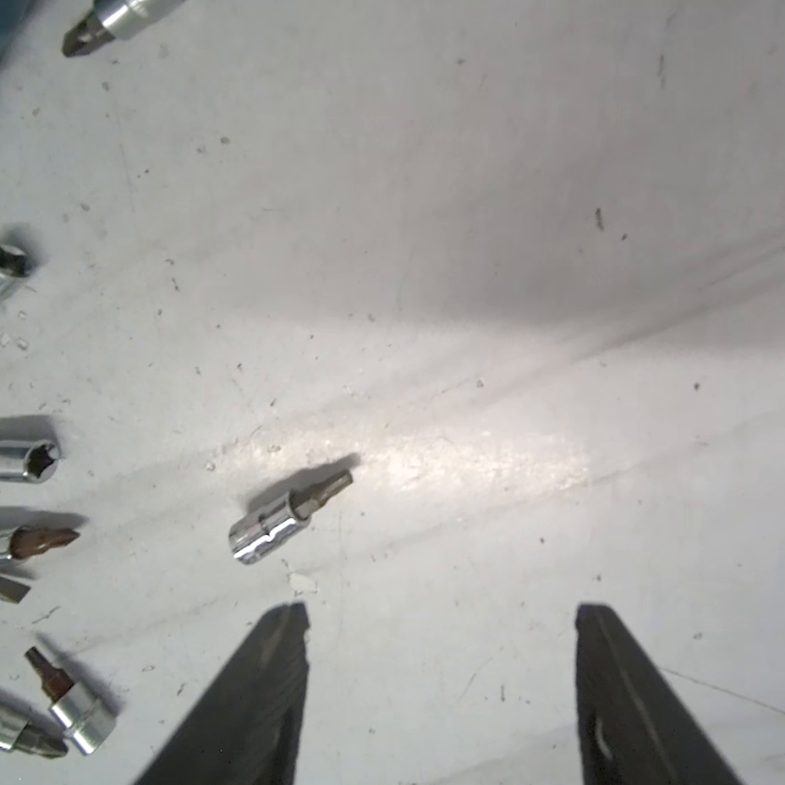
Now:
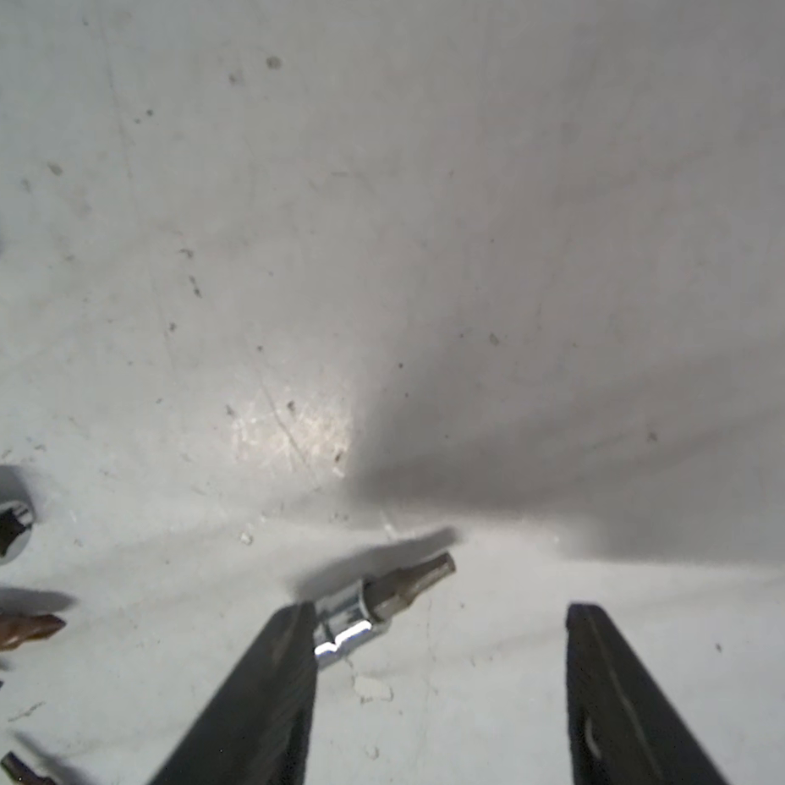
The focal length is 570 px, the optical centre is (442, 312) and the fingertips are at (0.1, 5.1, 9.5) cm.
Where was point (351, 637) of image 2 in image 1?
[282, 530]
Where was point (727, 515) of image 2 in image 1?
[535, 438]
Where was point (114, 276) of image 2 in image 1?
[121, 277]
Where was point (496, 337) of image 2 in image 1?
[372, 316]
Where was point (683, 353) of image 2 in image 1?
[493, 325]
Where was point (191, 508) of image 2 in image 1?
[171, 444]
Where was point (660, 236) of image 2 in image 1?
[470, 248]
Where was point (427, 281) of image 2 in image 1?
[326, 279]
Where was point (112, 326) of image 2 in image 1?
[119, 312]
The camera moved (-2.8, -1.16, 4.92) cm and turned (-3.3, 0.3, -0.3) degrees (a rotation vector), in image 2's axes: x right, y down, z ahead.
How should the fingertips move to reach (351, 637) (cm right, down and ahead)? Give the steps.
Match in image 1: (282, 530)
Lens distortion: small
With the camera's turn undone = (282, 530) rotated by (3.3, -0.3, 0.3) degrees = (281, 493)
Parallax in y = 493 - 637 = -144 px
Pixels from centre = 493 - 312 = 181 px
Depth = (focal length · move down - pixels from centre · move ahead) / parallax = (570 · (-1.16) - 181 · 4.92) / (-144) = (-661.2 - 890.52) / (-144) = -1551.72 / (-144) = 10.8 cm
Right of the camera ≈ -1.7 cm
Down from the camera ≈ 5.7 cm
From the fingertips = (right, down, depth) - fingertips = (-1.7, 5.7, 10.8) - (0.1, 5.1, 9.5) = (-1.8, 0.6, 1.3) cm
Between the fingers? maybe
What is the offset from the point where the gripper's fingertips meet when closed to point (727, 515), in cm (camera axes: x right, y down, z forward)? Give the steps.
Match in image 1: (535, 438)
Lens distortion: small
With the camera's turn undone = (535, 438) rotated by (3.3, -0.3, 0.3) degrees = (530, 404)
Parallax in x = 530 - 727 = -197 px
Pixels from centre = 530 - 442 = 88 px
Depth = (focal length · move right - pixels from centre · move ahead) / parallax = (570 · (-2.8) - 88 · 4.92) / (-197) = (-1596 - 432.96) / (-197) = -2028.96 / (-197) = 10.3 cm
Right of the camera ≈ 5.2 cm
Down from the camera ≈ 3.4 cm
From the fingertips = (right, down, depth) - fingertips = (5.2, 3.4, 10.3) - (0.1, 5.1, 9.5) = (5.1, -1.7, 0.8) cm
Between the fingers? no
